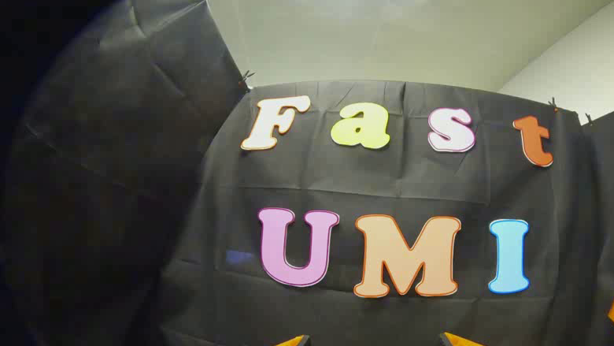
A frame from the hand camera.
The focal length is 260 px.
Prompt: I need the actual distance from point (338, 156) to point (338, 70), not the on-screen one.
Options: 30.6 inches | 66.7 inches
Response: 66.7 inches

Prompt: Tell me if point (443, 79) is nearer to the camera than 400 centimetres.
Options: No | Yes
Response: Yes

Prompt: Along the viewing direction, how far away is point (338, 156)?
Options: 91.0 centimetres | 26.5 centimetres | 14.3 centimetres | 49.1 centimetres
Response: 91.0 centimetres

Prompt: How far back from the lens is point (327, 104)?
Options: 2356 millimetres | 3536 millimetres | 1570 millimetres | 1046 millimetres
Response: 1046 millimetres

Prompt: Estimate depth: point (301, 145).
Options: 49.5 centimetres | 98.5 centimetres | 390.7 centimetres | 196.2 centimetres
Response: 98.5 centimetres

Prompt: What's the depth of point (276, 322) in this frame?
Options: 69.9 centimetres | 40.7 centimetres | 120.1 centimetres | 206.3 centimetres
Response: 69.9 centimetres

